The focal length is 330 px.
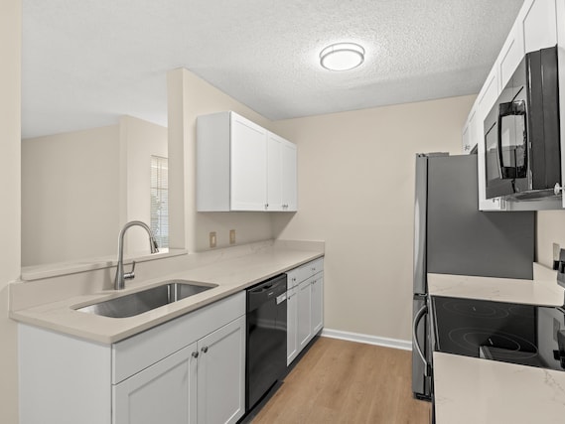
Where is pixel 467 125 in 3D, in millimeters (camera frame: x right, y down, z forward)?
(1564, -733, 2791)

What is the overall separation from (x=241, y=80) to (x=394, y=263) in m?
2.25

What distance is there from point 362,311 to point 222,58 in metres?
2.70

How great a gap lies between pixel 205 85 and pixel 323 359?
8.56ft

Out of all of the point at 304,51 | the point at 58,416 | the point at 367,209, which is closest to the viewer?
the point at 58,416

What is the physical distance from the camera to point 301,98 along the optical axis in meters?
3.14

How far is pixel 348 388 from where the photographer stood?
247 cm

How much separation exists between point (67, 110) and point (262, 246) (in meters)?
2.63

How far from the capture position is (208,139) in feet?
8.43

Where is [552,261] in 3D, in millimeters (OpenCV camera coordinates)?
(1542, 283, 1889)

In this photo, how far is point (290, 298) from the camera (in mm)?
2644

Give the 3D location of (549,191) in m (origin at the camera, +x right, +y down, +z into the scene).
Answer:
(0.80, -0.06, 1.00)

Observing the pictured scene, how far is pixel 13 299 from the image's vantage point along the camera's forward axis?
1.39 m

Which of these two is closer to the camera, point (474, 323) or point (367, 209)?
point (474, 323)

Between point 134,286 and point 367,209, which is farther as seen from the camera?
point 367,209

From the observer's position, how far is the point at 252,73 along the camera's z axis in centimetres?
259

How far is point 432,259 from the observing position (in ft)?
7.62

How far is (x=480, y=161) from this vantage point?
2120 millimetres

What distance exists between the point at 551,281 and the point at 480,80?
171 centimetres

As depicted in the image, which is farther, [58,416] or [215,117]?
[215,117]

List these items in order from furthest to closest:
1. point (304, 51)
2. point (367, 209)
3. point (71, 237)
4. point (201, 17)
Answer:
point (71, 237), point (367, 209), point (304, 51), point (201, 17)

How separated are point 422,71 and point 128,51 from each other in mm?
2180

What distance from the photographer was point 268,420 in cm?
208
